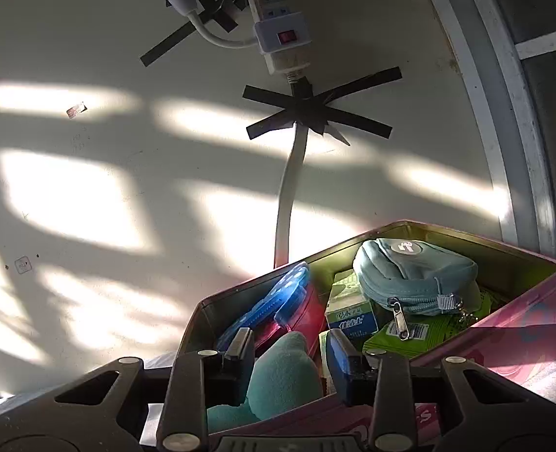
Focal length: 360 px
1. Estimate depth: point 532,141. (in centimetres) A rough figure will do. Just the number.
42
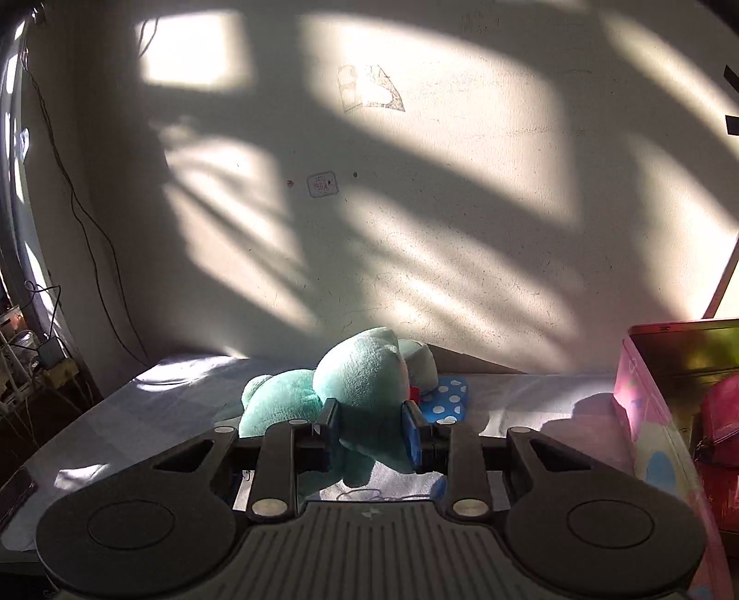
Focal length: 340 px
2. Estimate depth: point 339,154. (in centimetres) A rough figure will do. Just the number.
30
